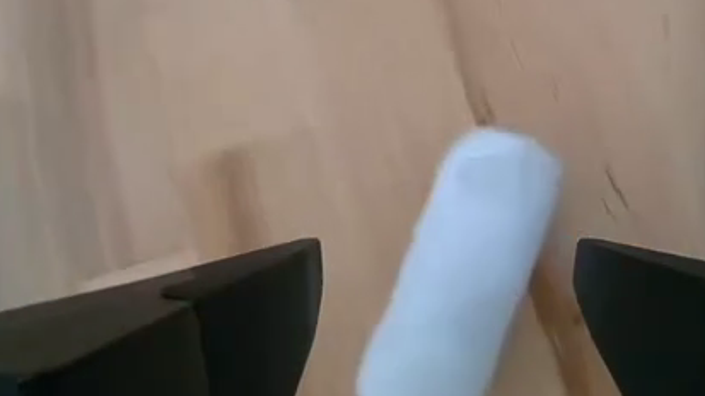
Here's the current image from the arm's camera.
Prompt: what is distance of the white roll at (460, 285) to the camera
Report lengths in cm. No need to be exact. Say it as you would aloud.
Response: Fifteen centimetres

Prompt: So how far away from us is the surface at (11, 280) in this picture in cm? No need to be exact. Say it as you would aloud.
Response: Nineteen centimetres

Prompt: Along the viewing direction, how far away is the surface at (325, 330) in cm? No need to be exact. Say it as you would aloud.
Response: Sixteen centimetres

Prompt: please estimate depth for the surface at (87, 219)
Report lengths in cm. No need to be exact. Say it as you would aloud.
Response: Nineteen centimetres

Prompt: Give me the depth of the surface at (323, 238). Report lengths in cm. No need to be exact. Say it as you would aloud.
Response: Seventeen centimetres

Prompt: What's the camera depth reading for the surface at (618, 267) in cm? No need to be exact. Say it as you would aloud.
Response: Nine centimetres

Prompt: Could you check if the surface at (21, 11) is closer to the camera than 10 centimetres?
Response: No

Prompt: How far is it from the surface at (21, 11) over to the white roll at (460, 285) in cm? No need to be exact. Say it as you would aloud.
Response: Eighteen centimetres

